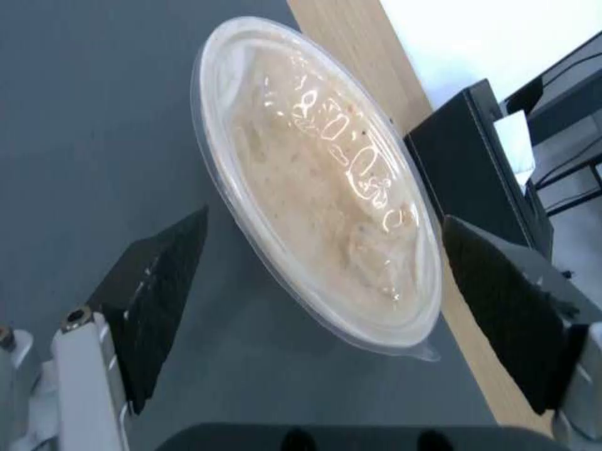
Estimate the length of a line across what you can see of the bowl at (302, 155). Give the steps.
Physical span ~ 31.3 cm
Edge pixels: (218, 27), (436, 358)
Span in the image = sqrt((436 - 218)**2 + (358 - 27)**2) = 396 px
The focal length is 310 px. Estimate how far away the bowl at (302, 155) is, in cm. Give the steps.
Depth = focal length * physical span / span in the image = 310 * 31.3 / 396 = 24.5 cm
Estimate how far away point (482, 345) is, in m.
0.405
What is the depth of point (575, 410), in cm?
7.3
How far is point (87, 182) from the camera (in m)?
0.177
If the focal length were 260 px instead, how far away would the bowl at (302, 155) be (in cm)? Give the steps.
Depth = focal length * physical span / span in the image = 260 * 31.3 / 396 = 20.6 cm
